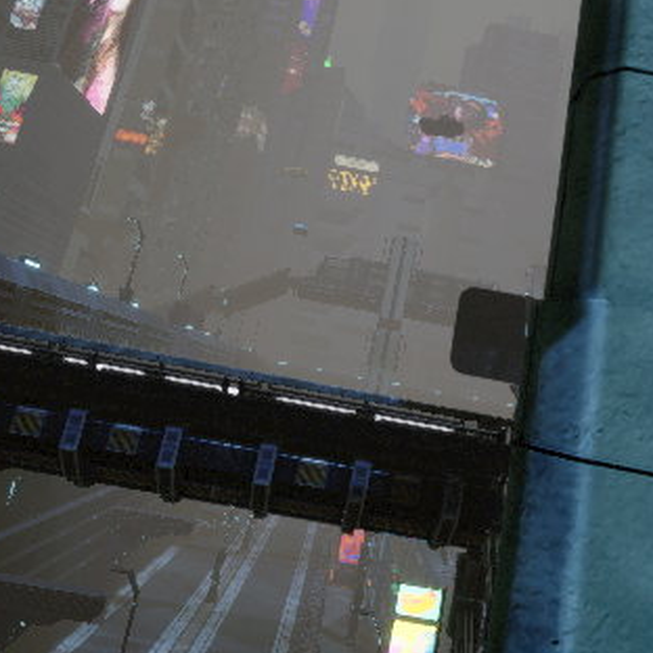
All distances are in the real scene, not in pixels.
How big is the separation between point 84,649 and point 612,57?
111 feet

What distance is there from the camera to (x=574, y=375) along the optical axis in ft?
9.03

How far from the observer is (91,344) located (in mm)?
9477

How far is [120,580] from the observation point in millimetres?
39652

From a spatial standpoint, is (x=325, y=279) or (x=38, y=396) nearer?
(x=38, y=396)

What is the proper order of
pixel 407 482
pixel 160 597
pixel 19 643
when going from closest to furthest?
pixel 407 482
pixel 19 643
pixel 160 597

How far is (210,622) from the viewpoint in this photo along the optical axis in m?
36.9

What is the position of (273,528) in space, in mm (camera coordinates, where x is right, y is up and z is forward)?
(-3921, -16257, 60636)

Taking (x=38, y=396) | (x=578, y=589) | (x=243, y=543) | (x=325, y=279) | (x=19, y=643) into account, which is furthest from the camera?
(x=325, y=279)

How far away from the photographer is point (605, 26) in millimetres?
2973

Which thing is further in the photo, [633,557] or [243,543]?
[243,543]

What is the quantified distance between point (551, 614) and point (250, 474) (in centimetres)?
765

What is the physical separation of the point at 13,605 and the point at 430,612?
15241mm

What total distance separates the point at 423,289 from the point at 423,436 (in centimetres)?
5588

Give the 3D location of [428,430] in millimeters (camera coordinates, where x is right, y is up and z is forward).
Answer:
(1504, -1401, 9773)

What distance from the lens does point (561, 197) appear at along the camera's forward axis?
3186 mm

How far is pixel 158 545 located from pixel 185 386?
39.6 m

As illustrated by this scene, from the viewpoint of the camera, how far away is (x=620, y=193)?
2.79 meters

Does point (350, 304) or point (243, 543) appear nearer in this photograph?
point (243, 543)

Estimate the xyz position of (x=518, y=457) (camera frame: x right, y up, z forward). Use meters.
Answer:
(0.88, -0.57, 3.07)

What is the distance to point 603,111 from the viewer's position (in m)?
2.90

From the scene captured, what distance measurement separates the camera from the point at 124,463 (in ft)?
34.1

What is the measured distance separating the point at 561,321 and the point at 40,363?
28.6 feet
